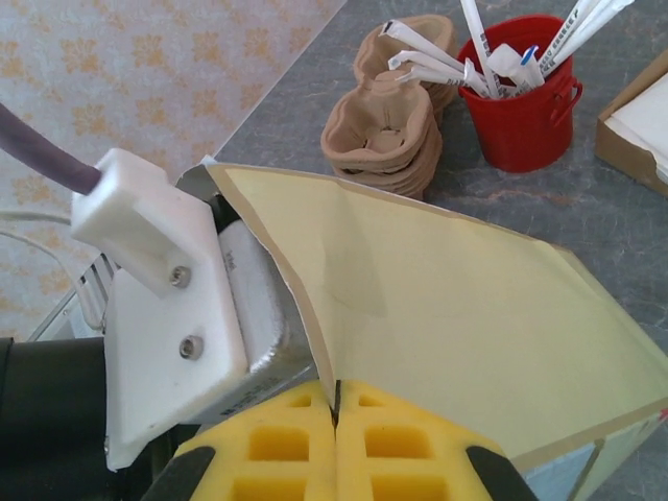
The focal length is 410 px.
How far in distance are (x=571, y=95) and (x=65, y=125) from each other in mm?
677

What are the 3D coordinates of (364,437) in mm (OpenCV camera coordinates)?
(4, 32, 68)

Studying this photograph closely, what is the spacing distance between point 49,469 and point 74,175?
87mm

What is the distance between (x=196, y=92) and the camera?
2.332 feet

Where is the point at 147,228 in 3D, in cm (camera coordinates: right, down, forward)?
(-4.6, -0.5, 9.8)

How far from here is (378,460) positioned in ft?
0.200

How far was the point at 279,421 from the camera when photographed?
0.072 m

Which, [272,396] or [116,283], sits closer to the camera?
[272,396]

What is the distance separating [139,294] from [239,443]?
63mm

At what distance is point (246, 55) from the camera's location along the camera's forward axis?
2.394 ft

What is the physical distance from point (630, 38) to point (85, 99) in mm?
720

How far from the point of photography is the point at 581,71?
17.28 inches

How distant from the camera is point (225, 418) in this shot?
99 mm

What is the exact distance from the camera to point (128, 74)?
63.3 cm

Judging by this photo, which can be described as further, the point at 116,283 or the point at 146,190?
the point at 116,283

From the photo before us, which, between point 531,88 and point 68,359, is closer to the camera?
point 68,359

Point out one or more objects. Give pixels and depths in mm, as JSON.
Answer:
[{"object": "flat box", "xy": [638, 125], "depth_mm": 347}]

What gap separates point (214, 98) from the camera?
73.5cm
